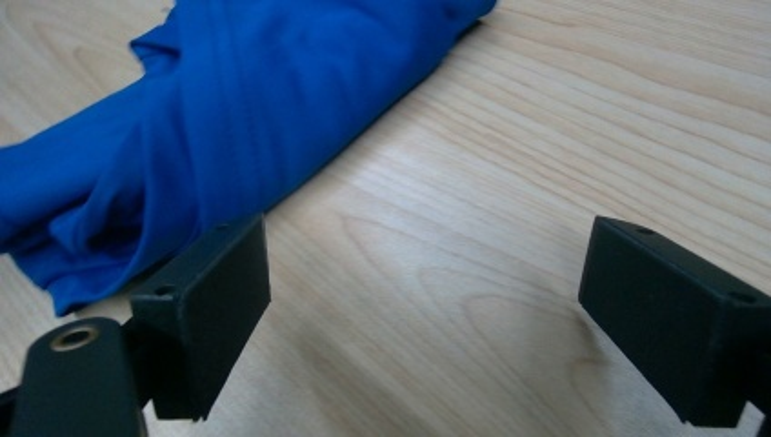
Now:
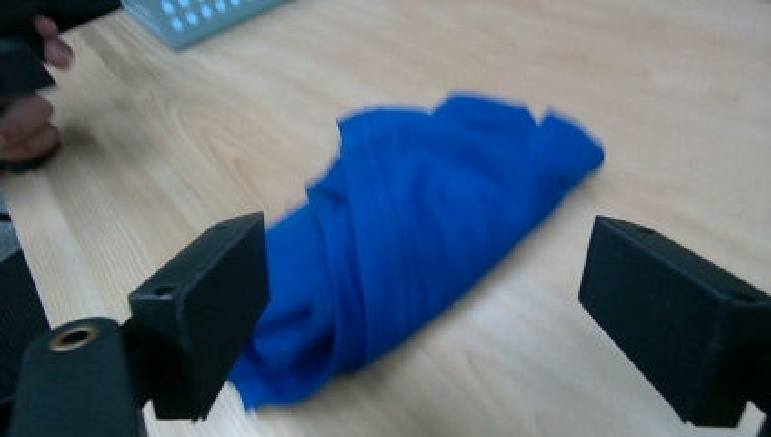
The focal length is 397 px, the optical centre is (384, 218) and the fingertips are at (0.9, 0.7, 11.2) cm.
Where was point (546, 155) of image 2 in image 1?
out of view
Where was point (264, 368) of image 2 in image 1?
[67, 258]
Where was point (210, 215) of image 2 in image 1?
[37, 114]
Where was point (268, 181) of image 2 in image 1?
[113, 67]
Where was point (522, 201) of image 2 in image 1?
[410, 44]
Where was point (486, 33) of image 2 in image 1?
out of view
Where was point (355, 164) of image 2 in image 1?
[193, 12]
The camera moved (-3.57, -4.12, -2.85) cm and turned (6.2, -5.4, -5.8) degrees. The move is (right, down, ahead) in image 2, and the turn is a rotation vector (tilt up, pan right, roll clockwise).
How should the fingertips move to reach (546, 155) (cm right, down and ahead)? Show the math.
Match in image 1: out of view, so can't triangulate
Depth ≈ 18.2 cm
Right of the camera = (x − centre x) × depth / focal length = (546 − 384) × 18.2 / 397 = 7.4 cm
Down from the camera = (y − centre y) × depth / focal length = (155 − 218) × 18.2 / 397 = -2.9 cm
From the fingertips = (right, down, depth) − fingertips = (7.4, -2.9, 18.2) − (0.9, 0.7, 11.2) = (6.5, -3.6, 7.0) cm
Would the fingertips close on that exact spot? no
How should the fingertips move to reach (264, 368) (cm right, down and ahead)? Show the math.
Match in image 1: (67, 258)
Lens distortion: small
With the camera's turn undone = (67, 258) rotated by (-6.2, 5.4, 5.8) degrees = (117, 269)
Shift in x = 117 − 264 = -147 px
Pixels from centre = 117 − 384 = -267 px
Depth = (focal length × move right − pixels from centre × move ahead) / shift = (397 × (-3.57) − (-267) × (-2.85)) / (-147) = (-1417.29 − 760.95) / (-147) = -2178.24 / (-147) = 14.8 cm
Right of the camera = (x − centre x) × depth / focal length = (264 − 384) × 14.8 / 397 = -4.5 cm
Down from the camera = (y − centre y) × depth / focal length = (368 − 218) × 14.8 / 397 = 5.6 cm
From the fingertips = (right, down, depth) − fingertips = (-4.5, 5.6, 14.8) − (0.9, 0.7, 11.2) = (-5.4, 4.9, 3.6) cm
Would the fingertips close on that exact spot? no
